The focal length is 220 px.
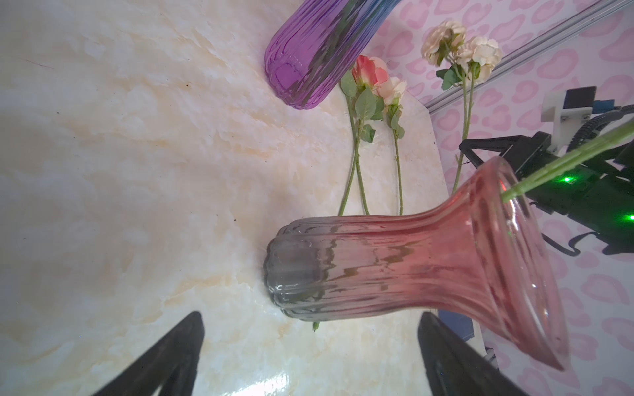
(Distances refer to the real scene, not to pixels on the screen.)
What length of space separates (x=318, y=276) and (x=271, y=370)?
11.8 centimetres

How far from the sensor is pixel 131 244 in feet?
0.60

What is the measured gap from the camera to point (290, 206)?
29.4 centimetres

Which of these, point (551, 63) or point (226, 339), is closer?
point (226, 339)

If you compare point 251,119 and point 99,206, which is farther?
point 251,119

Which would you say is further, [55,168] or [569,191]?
[569,191]

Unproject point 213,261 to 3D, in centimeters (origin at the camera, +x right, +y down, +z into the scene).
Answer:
(-9.3, 5.9, 21.8)

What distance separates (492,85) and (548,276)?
2.586 feet

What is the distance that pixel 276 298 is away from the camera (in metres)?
0.23

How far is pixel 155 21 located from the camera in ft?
0.80

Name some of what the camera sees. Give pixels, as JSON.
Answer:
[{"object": "pink-and-grey glass vase", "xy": [395, 267]}, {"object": "cream flower", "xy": [463, 49]}]

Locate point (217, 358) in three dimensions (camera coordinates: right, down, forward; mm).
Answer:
(-82, 135, 200)

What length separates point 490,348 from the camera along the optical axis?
61.2 centimetres

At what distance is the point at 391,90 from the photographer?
0.51 metres

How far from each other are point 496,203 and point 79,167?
0.904 ft

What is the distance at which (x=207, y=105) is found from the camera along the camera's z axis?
0.839 feet

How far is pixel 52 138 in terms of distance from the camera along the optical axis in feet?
0.55

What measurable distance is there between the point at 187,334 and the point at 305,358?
0.21 meters
